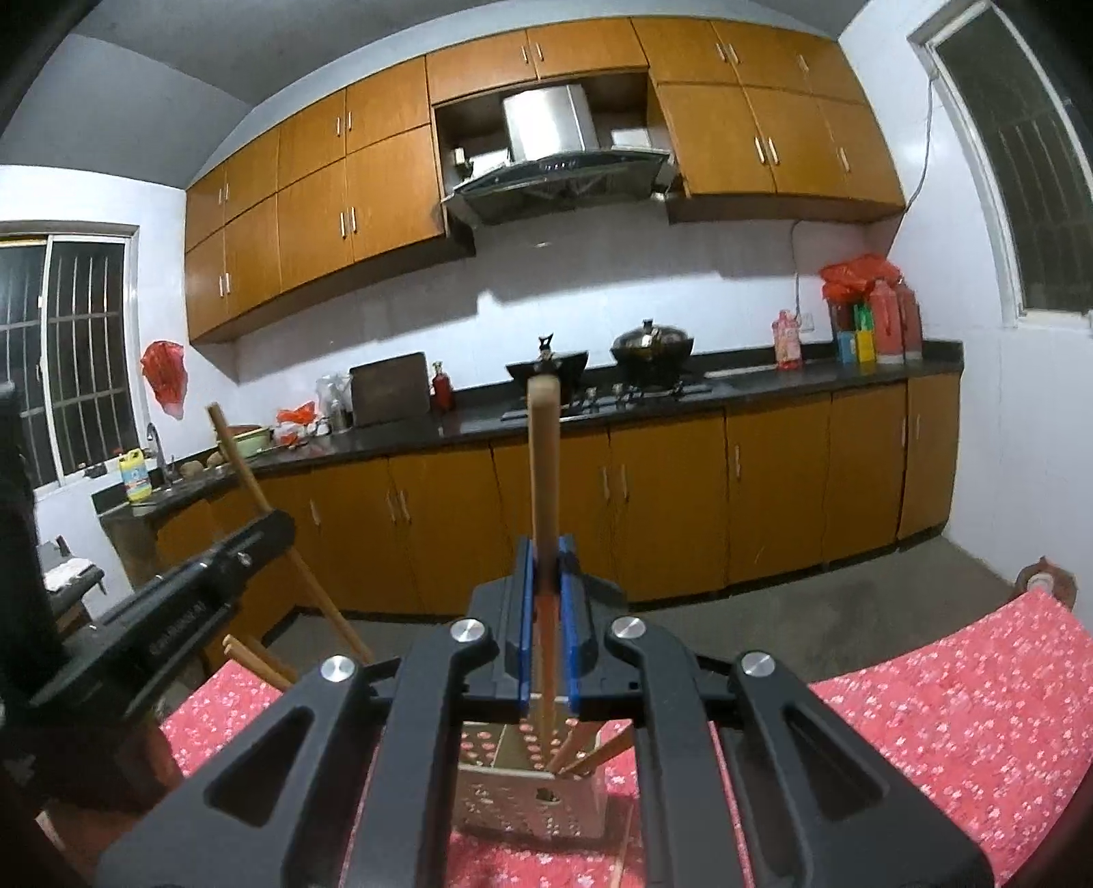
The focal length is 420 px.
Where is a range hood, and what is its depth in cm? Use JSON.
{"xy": [559, 168], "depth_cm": 123.8}
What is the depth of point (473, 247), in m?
1.731
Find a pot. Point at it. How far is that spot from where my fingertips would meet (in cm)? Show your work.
Where the fingertips would meet: at (548, 561), depth ≈ 12.9 cm
Pot: at (650, 352), depth ≈ 142.8 cm
Ahead = object depth − fingertip depth = 142.8 − 12.9 = 129.9 cm
Right of the fingertips ≈ 37.2 cm
Down from the fingertips ≈ -36.4 cm
Distance = √(ahead² + right² + down²) = √(129.9² + 37.2² + (-36.4)²) = 139.9 cm
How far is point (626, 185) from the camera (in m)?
1.428
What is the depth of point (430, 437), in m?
1.396
